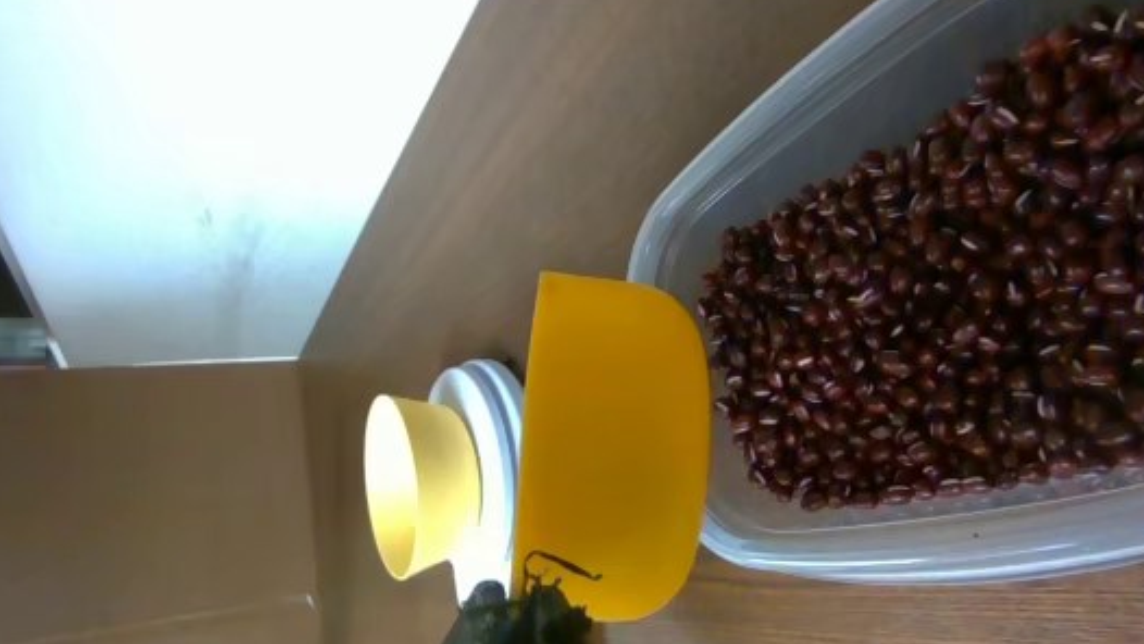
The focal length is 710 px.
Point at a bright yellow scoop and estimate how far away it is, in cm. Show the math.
Pixel: (616, 392)
Opposite edges: (603, 618), (628, 284)
Size in pixels = √((628 - 603)² + (618 - 284)²) = 335 px
Real size ≈ 6.0 cm
Depth = focal length · real size / size in pixels = 710 · 6.0 / 335 = 12.7 cm
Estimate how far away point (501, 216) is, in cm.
49.7
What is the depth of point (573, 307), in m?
0.126
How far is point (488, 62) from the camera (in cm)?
50.8
